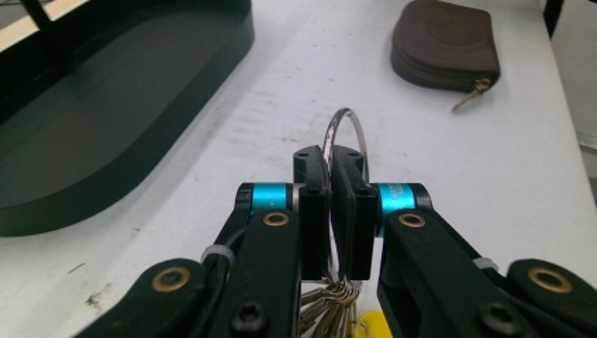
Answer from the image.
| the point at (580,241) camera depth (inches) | 7.0 |
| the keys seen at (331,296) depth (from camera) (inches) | 4.1 |
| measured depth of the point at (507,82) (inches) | 10.5 |
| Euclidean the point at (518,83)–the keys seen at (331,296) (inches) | 10.7 |
